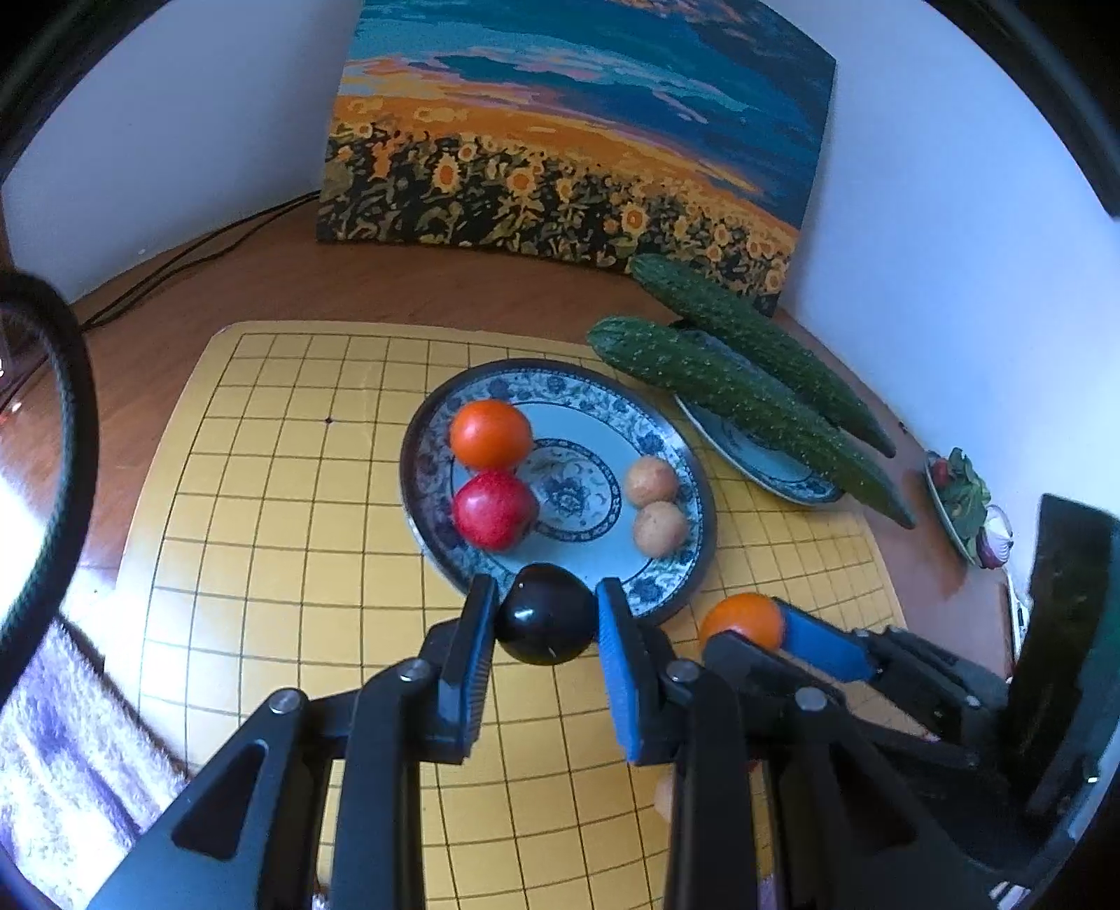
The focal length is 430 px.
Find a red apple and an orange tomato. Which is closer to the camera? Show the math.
Red apple: at (491, 507), depth ≈ 15.0 cm
Orange tomato: at (491, 434), depth ≈ 17.1 cm
Comparison: 15.0 < 17.1
Answer: red apple
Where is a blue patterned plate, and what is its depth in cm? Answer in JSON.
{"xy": [593, 428], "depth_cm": 22.7}
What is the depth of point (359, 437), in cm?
18.7
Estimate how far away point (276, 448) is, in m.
0.170
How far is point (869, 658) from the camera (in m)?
0.122
